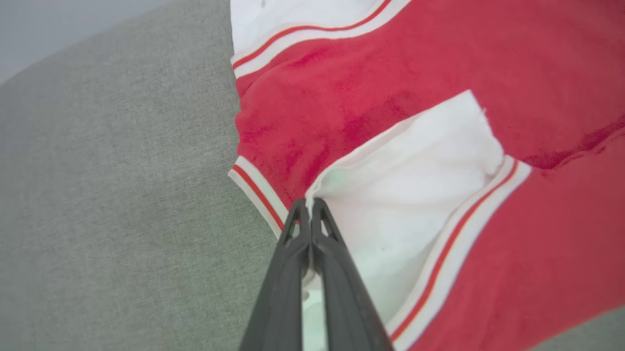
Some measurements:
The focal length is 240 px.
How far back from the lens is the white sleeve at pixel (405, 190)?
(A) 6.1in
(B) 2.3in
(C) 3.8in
(A) 6.1in

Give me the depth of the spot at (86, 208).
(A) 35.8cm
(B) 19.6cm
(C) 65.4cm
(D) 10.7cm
(B) 19.6cm

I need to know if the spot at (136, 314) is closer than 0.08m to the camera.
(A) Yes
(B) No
(B) No

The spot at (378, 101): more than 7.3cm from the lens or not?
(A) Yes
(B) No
(A) Yes

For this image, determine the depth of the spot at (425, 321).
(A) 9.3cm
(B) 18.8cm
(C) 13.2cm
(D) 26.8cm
(C) 13.2cm

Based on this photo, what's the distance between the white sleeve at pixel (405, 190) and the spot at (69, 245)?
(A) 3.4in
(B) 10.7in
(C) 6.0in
(B) 10.7in

